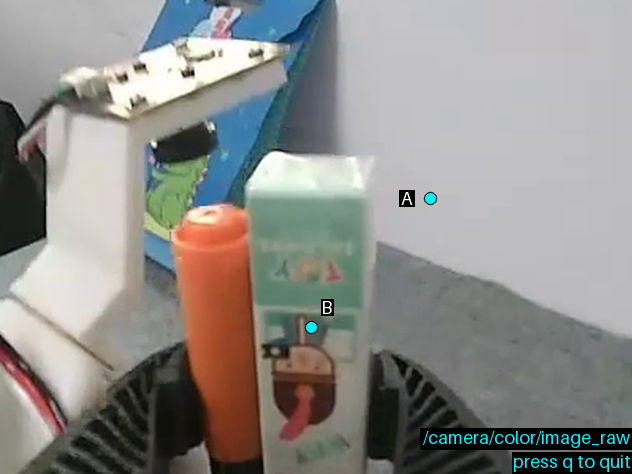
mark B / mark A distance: 51 centimeters
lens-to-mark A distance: 60 centimeters
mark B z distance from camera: 11 centimeters
